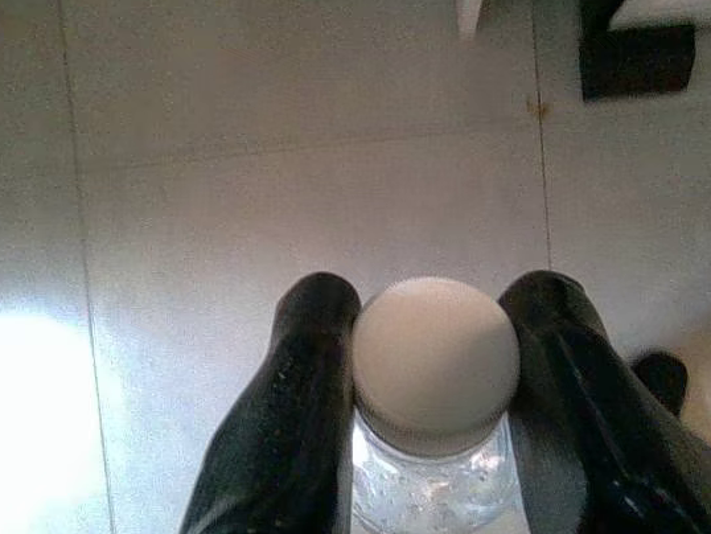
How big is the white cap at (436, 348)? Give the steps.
Physical size ≈ 2.9 cm
Edge pixels: (436, 278), (436, 455)
Size in pixels = 455 - 278 = 177 px
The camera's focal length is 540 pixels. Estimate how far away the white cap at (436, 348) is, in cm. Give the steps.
Depth = focal length * physical size / size in pixels = 540 * 2.9 / 177 = 8.8 cm
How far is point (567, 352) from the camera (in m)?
0.07
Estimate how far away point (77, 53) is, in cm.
67.5
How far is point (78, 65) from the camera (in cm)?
67.6
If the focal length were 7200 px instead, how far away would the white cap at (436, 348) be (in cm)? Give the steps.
Depth = focal length * physical size / size in pixels = 7200 * 2.9 / 177 = 118.0 cm
